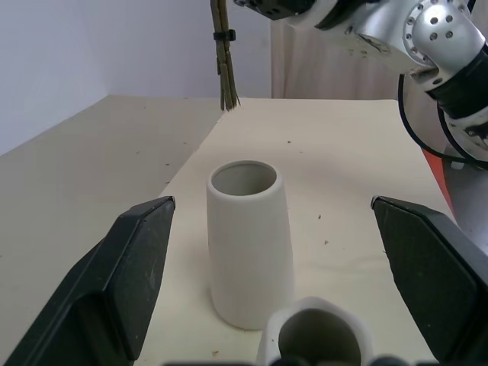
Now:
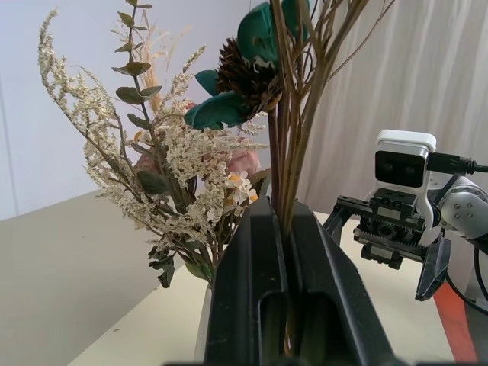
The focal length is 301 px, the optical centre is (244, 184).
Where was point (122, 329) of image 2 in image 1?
hidden
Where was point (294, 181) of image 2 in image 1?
moved
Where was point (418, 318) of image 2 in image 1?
[415, 179]
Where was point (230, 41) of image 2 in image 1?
out of view
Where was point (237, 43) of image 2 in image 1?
moved
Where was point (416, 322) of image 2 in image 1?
[414, 183]
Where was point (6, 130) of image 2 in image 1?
out of view
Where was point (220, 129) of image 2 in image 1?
moved
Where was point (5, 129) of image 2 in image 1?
out of view
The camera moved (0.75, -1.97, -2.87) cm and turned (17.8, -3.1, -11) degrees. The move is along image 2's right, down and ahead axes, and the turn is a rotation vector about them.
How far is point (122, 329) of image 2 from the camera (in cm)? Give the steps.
Same point in image 1: hidden, so can't triangulate
Depth by eye ≈ 36.7 cm
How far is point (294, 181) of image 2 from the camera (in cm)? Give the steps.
Same point in image 1: it moved, so can't triangulate
Depth by eye ≈ 8.1 cm
